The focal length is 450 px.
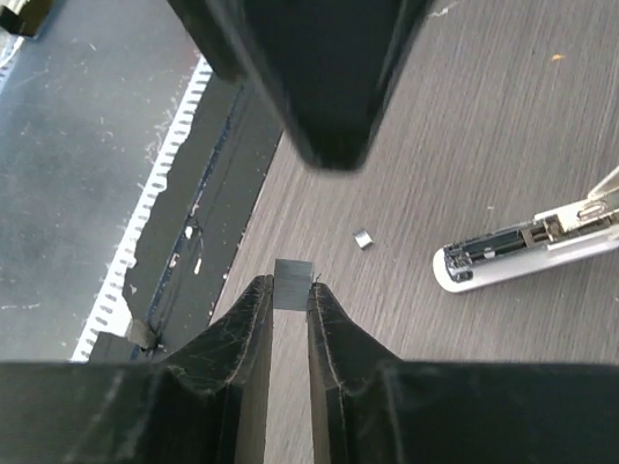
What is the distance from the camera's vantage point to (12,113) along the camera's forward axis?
57.3 centimetres

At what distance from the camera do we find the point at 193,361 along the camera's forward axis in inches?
3.17

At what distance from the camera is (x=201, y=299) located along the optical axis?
362 mm

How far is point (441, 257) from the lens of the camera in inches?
11.27

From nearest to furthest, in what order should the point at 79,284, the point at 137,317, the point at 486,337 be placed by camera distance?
the point at 486,337 → the point at 137,317 → the point at 79,284

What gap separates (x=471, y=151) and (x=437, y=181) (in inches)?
1.18

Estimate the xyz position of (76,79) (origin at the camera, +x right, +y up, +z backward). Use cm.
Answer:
(-27.9, 18.3, -53.4)

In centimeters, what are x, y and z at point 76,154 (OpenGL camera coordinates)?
(-25.4, 8.5, -48.6)

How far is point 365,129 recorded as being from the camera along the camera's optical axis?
87 millimetres

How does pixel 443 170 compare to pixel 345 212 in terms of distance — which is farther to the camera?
pixel 345 212

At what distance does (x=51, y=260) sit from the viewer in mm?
449

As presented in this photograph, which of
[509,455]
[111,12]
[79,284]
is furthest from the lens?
[111,12]

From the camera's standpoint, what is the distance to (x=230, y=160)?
39.5cm

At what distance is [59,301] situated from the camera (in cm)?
42.6

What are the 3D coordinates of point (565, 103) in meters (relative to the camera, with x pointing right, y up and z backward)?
(0.165, 0.083, -0.295)

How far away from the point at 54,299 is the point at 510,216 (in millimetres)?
407

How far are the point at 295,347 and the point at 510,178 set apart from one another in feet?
0.598

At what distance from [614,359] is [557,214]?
0.271 feet

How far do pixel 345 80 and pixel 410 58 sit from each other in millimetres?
303

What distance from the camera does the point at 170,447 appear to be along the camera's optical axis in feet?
0.140

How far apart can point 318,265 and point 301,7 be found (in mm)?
265

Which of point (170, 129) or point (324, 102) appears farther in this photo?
point (170, 129)

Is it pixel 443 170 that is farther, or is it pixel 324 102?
pixel 443 170
